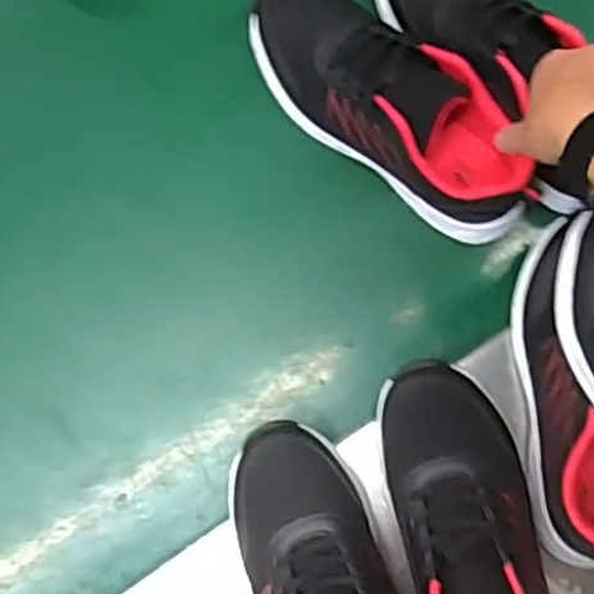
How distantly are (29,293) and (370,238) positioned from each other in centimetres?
27.8

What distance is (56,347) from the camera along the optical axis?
63.1 centimetres

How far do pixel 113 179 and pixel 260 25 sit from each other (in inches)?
6.68

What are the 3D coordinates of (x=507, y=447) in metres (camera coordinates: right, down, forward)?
(0.149, 0.107, 0.528)

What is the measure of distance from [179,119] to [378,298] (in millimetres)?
219

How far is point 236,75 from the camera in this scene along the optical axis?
2.126ft

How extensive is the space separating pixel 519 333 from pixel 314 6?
29.6 cm

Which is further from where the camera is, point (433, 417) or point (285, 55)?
point (285, 55)

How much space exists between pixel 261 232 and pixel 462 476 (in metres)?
0.266

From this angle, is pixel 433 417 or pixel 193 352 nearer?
pixel 433 417

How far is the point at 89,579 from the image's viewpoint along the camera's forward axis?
59.5 centimetres

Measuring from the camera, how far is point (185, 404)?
0.618 metres

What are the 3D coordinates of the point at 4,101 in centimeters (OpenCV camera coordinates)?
(-23.0, -15.4, 64.3)

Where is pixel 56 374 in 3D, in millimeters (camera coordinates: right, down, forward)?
(-188, 62, 626)

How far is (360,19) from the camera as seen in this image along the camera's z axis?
0.594 meters

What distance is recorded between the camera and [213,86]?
64.9 centimetres

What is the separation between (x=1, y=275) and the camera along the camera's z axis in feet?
2.110

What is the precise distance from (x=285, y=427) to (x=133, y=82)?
310mm

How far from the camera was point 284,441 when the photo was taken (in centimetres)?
53.2

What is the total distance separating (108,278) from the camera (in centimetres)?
63.7
